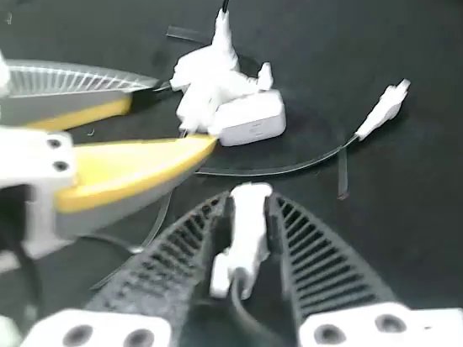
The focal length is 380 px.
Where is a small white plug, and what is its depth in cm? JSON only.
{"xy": [391, 99], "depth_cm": 29.6}
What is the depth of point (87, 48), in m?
0.37
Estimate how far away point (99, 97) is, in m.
0.18
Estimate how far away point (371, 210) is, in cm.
26.0
